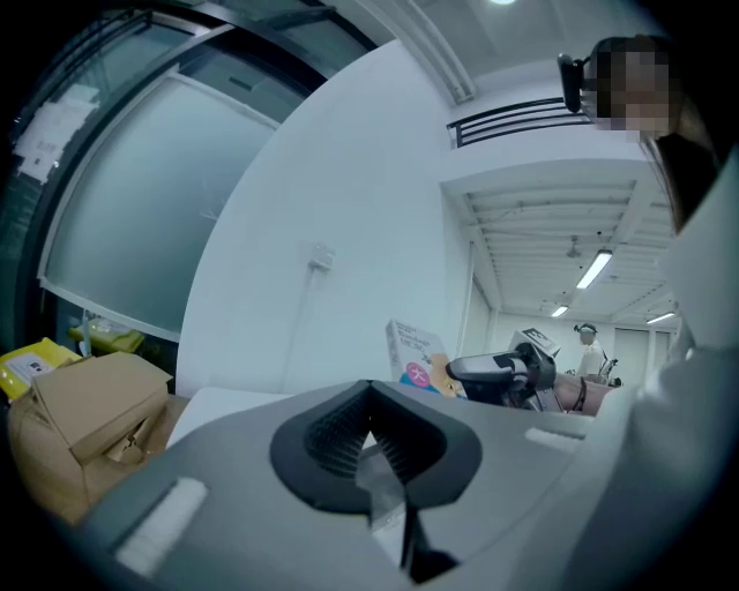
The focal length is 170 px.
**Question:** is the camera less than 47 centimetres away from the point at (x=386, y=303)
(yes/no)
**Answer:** no

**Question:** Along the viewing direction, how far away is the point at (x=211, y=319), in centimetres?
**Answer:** 39.0 centimetres or so.

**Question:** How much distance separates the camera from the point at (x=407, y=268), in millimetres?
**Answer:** 1072 millimetres.

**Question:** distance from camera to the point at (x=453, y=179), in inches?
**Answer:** That's 53.8 inches.

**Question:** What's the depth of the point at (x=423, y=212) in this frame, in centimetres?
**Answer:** 121.0 centimetres from the camera.

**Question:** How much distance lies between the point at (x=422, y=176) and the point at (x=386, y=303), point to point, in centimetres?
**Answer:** Best guess: 107.2 centimetres.

